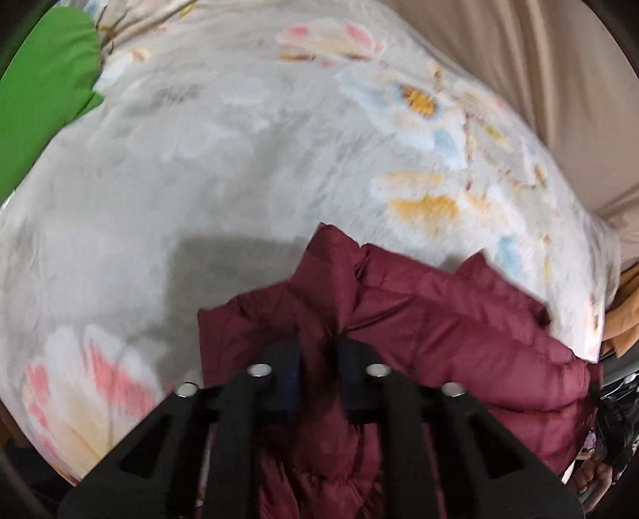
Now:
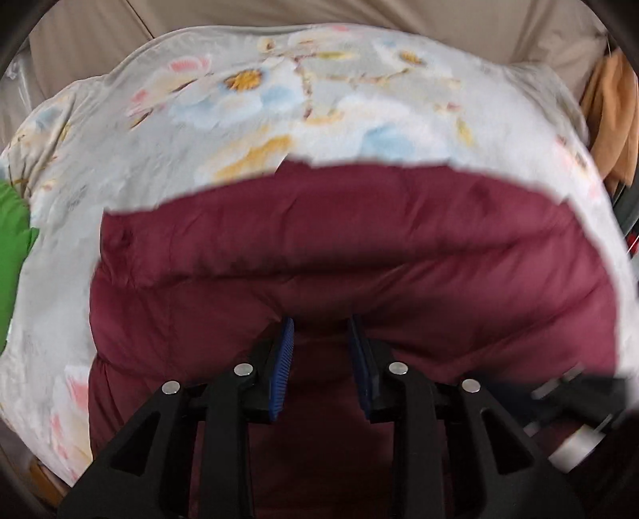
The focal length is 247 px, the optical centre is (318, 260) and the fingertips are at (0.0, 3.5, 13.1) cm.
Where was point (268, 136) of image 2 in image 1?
[440, 191]
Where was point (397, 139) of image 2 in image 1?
[515, 257]
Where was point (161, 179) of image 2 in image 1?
[328, 157]
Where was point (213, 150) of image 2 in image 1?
[391, 166]
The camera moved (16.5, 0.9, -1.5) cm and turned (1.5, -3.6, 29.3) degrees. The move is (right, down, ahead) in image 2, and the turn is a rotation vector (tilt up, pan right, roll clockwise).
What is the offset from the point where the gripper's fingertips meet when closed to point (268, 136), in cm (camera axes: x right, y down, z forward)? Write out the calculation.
In image 1: (440, 191)
Lens distortion: too large to triangulate
Estimated depth ≈ 27.1 cm
Right of the camera ≈ -6.1 cm
Down from the camera ≈ -15.1 cm
Offset = (right, down, depth) − fingertips = (-6.1, -15.1, 27.1) − (0.0, 3.5, 13.1) = (-6.1, -18.6, 14.0) cm
Between the fingers? no
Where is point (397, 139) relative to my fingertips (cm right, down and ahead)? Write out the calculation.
In image 1: (515, 257)
Lens distortion: too large to triangulate
Estimated depth ≈ 27.2 cm
Right of the camera ≈ 10.0 cm
Down from the camera ≈ -15.2 cm
Offset = (right, down, depth) − fingertips = (10.0, -15.2, 27.2) − (0.0, 3.5, 13.1) = (10.0, -18.7, 14.1) cm
Between the fingers? no
